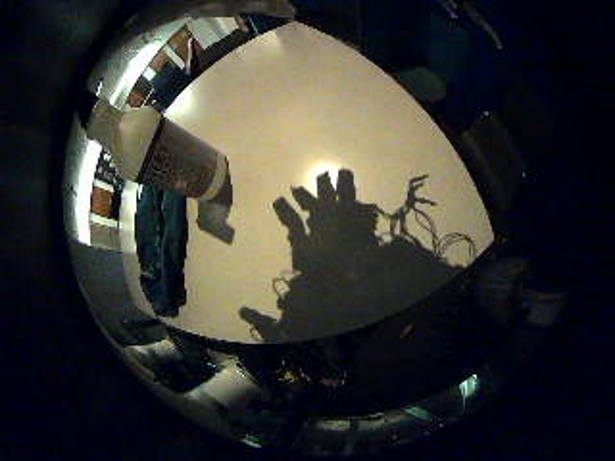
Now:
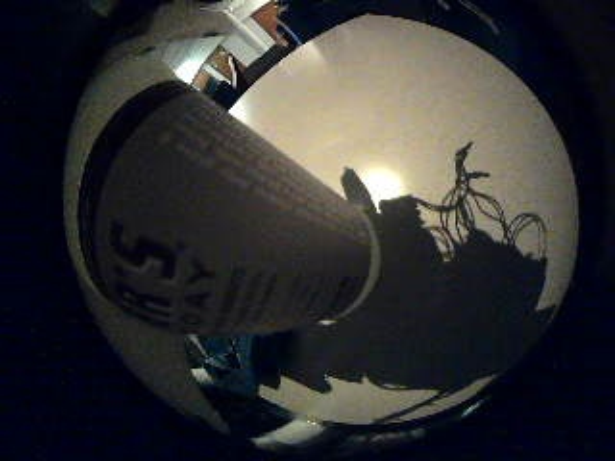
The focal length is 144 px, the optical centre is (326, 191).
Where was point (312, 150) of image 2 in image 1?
[209, 126]
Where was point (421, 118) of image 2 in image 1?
[256, 103]
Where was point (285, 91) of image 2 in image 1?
[211, 89]
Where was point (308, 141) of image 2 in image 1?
[209, 121]
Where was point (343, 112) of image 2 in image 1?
[228, 104]
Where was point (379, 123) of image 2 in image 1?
[238, 109]
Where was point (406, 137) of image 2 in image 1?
[245, 114]
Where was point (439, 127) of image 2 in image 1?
[261, 107]
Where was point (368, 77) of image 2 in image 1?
[249, 81]
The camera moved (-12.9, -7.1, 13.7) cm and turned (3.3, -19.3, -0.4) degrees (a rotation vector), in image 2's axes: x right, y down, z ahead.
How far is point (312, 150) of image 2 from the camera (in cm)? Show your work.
In image 1: (209, 126)
Lens distortion: too large to triangulate
Depth ≈ 15.8 cm
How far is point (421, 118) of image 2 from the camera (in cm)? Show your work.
In image 1: (256, 103)
Lens distortion: too large to triangulate
Depth ≈ 10.8 cm
